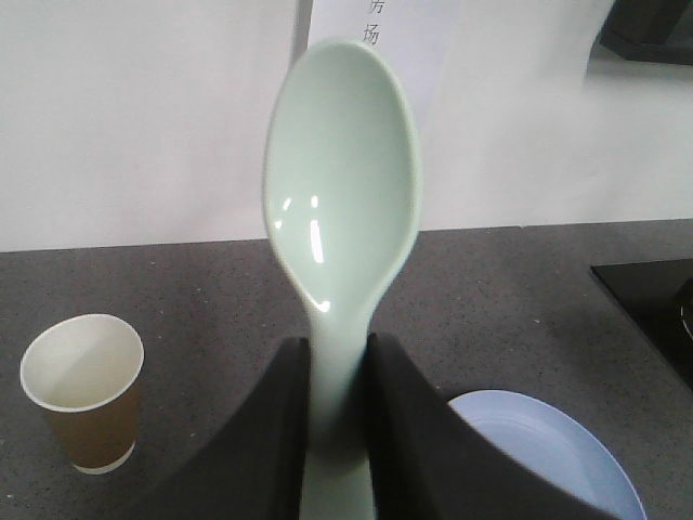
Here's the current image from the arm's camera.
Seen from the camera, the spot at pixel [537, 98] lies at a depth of 70.1 centimetres.
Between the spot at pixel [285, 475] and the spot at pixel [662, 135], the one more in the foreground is the spot at pixel [285, 475].
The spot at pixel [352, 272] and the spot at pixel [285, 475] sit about 5.6 centimetres from each other.
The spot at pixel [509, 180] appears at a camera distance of 79.2 centimetres.
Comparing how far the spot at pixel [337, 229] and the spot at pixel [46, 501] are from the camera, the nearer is the spot at pixel [337, 229].
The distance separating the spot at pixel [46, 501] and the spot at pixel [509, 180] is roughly 68.3 centimetres.
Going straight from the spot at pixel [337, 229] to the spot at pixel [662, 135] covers 85.7 centimetres.
